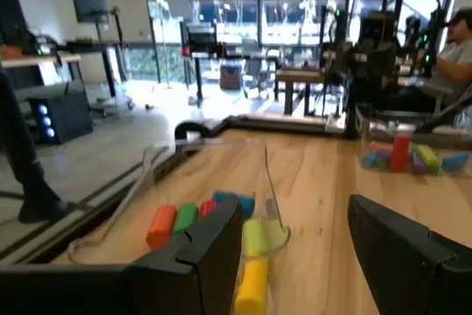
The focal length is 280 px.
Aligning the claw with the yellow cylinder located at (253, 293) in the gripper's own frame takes 2.5 centimetres to the left and 15.7 centimetres down.
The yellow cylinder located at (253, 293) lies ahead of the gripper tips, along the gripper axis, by 11.5 centimetres.
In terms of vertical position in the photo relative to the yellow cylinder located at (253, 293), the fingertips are further up.
